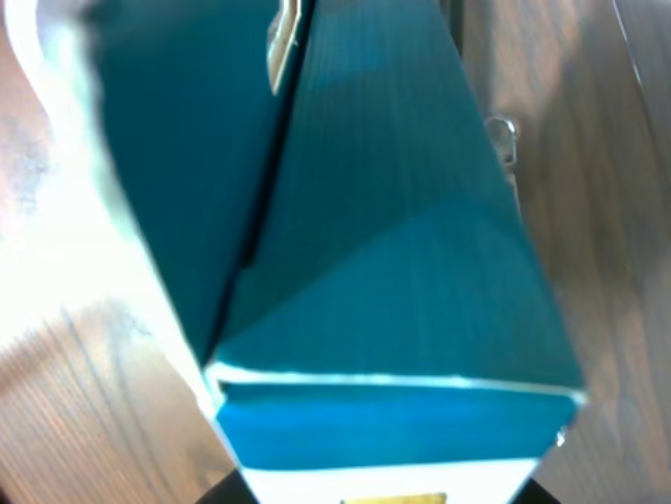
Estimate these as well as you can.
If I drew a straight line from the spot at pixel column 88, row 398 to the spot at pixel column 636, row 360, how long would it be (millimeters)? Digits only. 310
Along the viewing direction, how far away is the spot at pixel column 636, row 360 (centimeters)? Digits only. 20.9
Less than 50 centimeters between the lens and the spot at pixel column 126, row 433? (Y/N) Y
